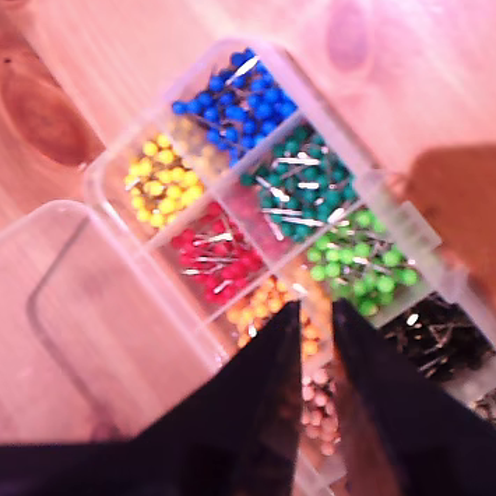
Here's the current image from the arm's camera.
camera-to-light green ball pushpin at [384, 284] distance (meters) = 0.150
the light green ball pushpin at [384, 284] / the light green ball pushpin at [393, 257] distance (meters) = 0.007
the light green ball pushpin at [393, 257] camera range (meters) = 0.148
